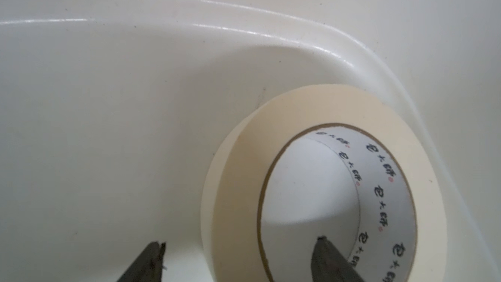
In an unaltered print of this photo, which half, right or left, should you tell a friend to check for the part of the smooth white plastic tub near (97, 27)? left
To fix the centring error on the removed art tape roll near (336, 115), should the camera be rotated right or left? right
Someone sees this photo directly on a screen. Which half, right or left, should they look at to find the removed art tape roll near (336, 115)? right
